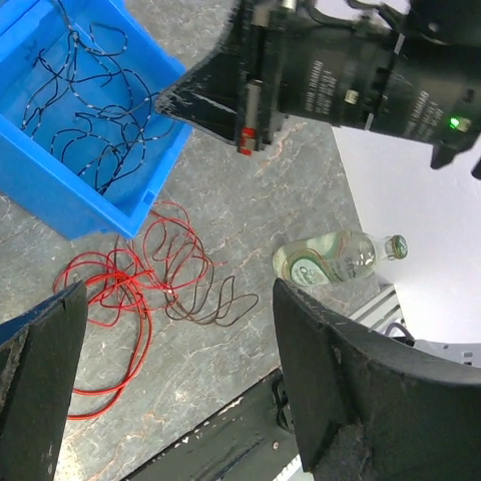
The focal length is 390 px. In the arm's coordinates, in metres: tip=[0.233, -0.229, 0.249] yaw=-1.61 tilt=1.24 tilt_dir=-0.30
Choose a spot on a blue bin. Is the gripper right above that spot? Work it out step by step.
Blue bin: at (45, 177)
Where the gripper would land: (11, 326)
Gap right in the picture: about -0.012 m (as if seen from straight overhead; perspective puts the point's pixel right of the landing spot)
Gap up in the picture: about 0.098 m
Picture right, in the arm's axes = (cos(yaw), sin(yaw)) = (cos(-1.61), sin(-1.61)) = (-0.039, -0.999)
Picture up, in the arm's axes = (-sin(yaw), cos(yaw)) = (0.999, -0.039)
Move = gap right * picture right + gap up * picture up = -0.012 * (-0.039, -0.999) + 0.098 * (0.999, -0.039) = (0.098, 0.008) m
Target = tip + move = (0.233, -0.229) + (0.098, 0.008) = (0.331, -0.221) m
Length of the move = sqrt(0.098^2 + 0.008^2) = 0.098 m
Lined up (within 0.02 m)? 0.098 >= 0.02, so no
